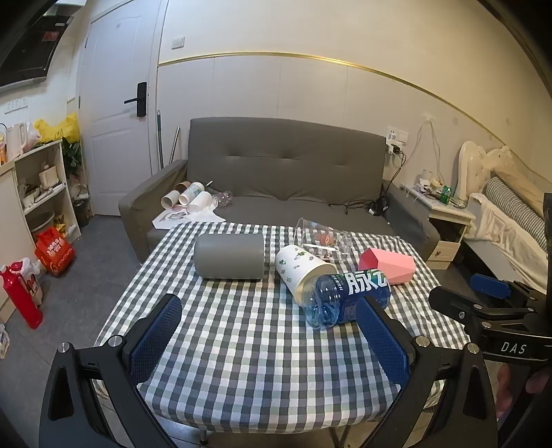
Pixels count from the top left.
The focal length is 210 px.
What's the camera depth reading for point (319, 57) in millimeters?
Answer:
That's 883 mm.
Would you say the pink faceted cup sits under 200 mm away from the camera? Write "NOT_FOUND" for anything that's not in the picture.
Answer:
no
Where in the image can you see the grey sofa? Write "NOT_FOUND" for anything that's not in the picture.
Answer:
(286, 165)
Estimate how far from the lens the checked table located at (242, 345) is. Report lengths in millimeters. Write "NOT_FOUND" for anything that's not in the picture.
Answer:
The depth is 233 mm.
